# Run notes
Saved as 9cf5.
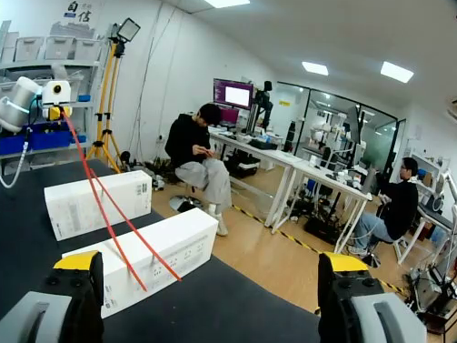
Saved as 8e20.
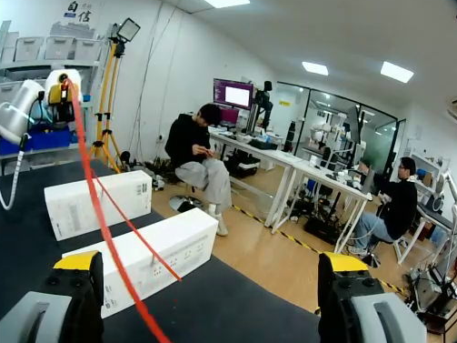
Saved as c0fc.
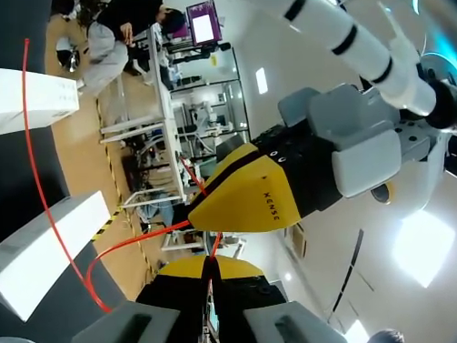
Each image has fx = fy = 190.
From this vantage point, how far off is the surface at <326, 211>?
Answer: Approximately 2.59m.
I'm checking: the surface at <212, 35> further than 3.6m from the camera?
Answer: No.
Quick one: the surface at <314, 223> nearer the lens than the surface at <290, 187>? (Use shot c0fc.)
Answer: No.
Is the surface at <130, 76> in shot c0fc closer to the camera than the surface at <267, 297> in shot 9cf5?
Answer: No.
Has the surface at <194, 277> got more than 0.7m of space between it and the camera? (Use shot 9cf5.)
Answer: No.
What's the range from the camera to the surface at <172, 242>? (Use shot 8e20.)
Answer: Approximately 0.27m.
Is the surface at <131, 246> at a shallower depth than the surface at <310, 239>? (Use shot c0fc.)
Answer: Yes.
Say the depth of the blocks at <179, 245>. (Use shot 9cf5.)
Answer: Approximately 0.28m.
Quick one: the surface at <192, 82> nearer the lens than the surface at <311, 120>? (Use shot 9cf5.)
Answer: Yes.
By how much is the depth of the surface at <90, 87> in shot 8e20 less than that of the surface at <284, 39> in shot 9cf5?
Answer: 1.30m.
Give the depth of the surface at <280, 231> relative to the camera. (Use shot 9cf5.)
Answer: Approximately 1.94m.
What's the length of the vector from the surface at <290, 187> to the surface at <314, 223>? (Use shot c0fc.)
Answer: Approximately 3.45m.
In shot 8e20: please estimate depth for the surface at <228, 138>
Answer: Approximately 2.05m.
